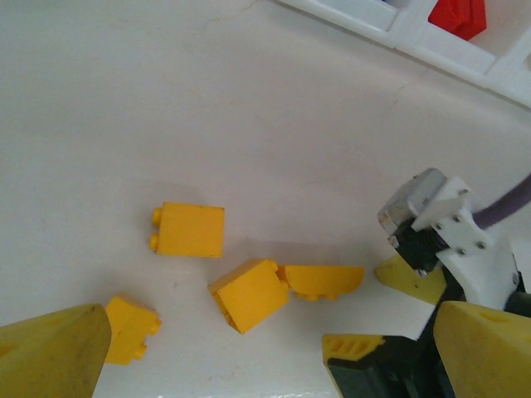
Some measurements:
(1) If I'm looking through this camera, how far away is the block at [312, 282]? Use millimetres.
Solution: 219
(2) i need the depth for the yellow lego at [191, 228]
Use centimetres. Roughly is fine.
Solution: 20
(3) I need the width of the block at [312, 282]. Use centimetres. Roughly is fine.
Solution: 2
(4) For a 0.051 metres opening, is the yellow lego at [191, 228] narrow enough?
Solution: Yep
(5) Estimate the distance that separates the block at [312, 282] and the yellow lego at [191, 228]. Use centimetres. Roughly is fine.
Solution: 9
